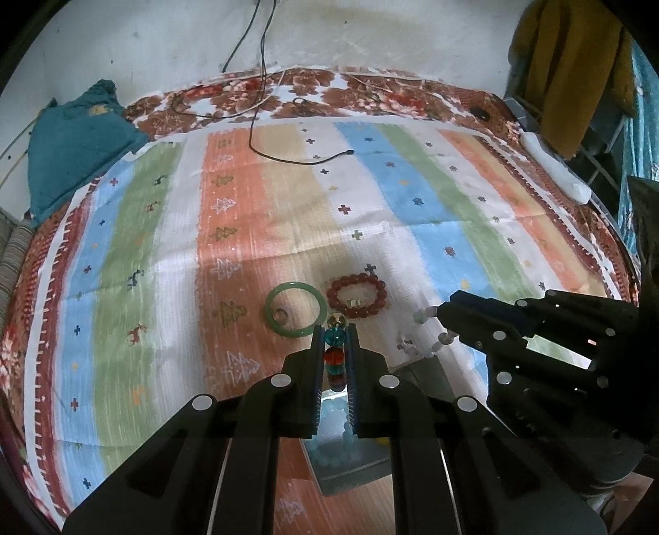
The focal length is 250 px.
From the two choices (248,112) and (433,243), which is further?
(248,112)

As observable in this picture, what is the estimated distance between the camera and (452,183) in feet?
1.618

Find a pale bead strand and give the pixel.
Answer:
(428, 333)

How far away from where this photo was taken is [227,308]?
0.280m

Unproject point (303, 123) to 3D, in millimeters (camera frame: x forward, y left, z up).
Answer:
(557, 76, 374)

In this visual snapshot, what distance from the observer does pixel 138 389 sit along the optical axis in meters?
0.205

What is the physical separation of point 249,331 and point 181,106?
75.8 centimetres

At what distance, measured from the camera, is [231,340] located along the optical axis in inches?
10.17

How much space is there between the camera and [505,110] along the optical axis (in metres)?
0.785

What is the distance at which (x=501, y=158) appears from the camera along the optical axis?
65.3 centimetres

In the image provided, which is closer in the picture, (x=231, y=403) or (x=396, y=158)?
(x=231, y=403)

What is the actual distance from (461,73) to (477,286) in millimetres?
1091

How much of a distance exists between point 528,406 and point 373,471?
206mm

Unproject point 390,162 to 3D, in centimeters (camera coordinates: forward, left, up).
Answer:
(49.6, -12.0, 23.3)

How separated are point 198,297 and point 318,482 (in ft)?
0.824

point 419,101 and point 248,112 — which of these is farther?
point 419,101

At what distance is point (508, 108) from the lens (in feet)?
2.623

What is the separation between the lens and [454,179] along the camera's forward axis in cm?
50.6
